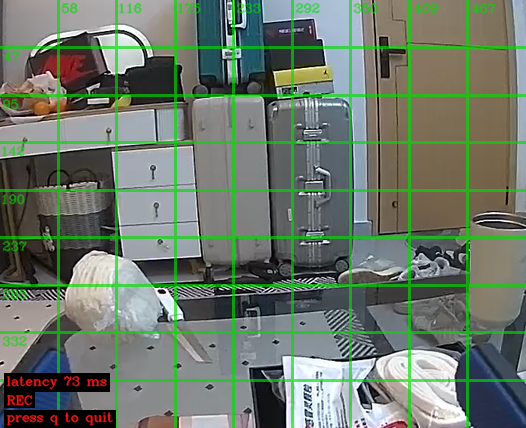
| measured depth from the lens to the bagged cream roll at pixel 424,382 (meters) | 0.29 |
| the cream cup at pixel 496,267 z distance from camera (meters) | 0.50 |
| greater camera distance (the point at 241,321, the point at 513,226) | point at 241,321 |
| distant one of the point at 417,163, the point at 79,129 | point at 417,163 |
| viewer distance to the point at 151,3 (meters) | 2.16 |
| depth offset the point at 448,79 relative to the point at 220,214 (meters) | 0.41 |
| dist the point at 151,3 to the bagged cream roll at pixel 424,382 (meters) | 2.32 |
